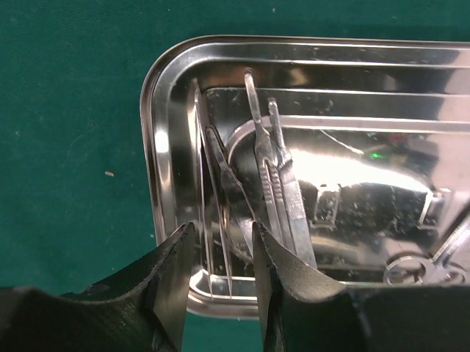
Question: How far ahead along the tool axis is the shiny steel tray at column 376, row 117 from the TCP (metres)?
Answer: Around 0.03 metres.

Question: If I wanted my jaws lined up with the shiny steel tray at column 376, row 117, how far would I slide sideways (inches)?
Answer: Right: 3 inches.

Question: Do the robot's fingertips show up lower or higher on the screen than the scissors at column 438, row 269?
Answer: Higher.

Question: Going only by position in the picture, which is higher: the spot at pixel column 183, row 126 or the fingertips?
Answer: The spot at pixel column 183, row 126.

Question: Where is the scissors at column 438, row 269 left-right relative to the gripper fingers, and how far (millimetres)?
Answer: Right: 128 millimetres.

